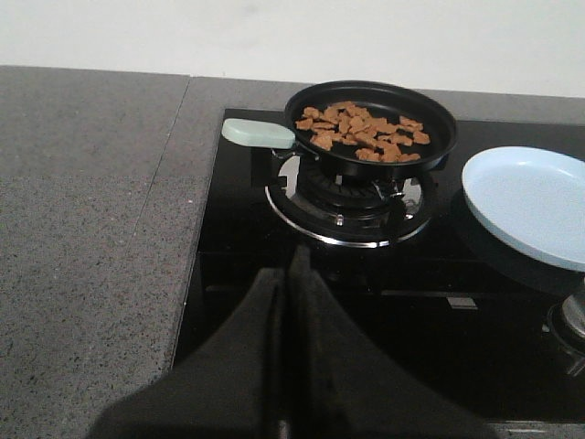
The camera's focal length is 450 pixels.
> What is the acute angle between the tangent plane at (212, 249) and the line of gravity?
~89 deg
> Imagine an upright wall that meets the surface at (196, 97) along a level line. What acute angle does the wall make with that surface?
~90 deg
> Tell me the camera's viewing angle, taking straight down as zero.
~48 deg
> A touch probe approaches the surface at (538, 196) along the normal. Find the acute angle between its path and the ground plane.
~87 deg
